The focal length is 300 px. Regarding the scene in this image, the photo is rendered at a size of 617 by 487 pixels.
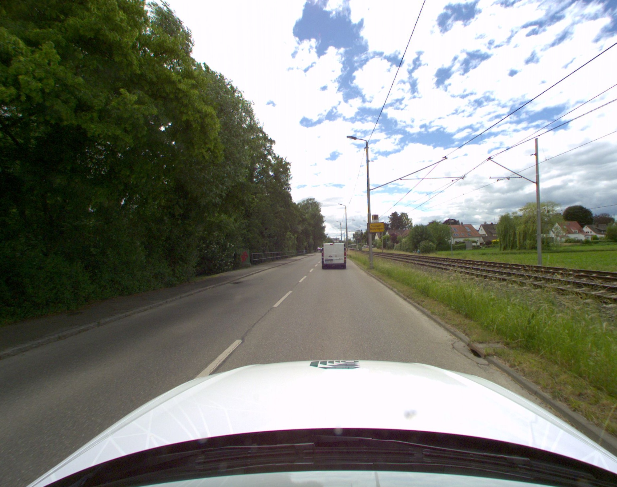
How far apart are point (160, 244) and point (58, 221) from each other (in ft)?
15.4

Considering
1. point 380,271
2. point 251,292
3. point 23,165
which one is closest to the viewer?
point 23,165

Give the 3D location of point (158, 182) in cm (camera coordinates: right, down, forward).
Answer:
(-463, -187, 976)

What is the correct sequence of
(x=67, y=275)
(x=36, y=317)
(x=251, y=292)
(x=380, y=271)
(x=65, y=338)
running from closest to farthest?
(x=65, y=338) → (x=36, y=317) → (x=67, y=275) → (x=251, y=292) → (x=380, y=271)

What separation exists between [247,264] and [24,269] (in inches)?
803

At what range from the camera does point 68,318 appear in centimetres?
793

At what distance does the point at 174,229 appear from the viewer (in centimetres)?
1495

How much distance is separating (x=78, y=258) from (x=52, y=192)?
3429 mm

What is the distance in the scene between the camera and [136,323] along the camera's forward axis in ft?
23.1

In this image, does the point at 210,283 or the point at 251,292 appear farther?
the point at 210,283

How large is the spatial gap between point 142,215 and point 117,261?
214 cm

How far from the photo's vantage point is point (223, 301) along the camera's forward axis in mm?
9584

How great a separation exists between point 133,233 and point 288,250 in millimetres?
40756

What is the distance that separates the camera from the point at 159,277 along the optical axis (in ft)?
45.1

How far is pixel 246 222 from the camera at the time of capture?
29334 mm

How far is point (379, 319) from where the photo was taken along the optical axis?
20.6 feet

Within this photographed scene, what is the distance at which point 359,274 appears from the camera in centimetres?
1676

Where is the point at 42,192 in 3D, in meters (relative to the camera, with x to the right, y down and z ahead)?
(-7.08, -1.35, 8.63)

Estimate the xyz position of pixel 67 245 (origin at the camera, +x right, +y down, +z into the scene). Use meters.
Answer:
(-7.86, 0.07, 10.51)

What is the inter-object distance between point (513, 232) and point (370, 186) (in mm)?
73568

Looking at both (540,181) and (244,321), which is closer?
(244,321)

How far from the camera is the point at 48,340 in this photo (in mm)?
5961

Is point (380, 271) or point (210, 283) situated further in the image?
point (380, 271)
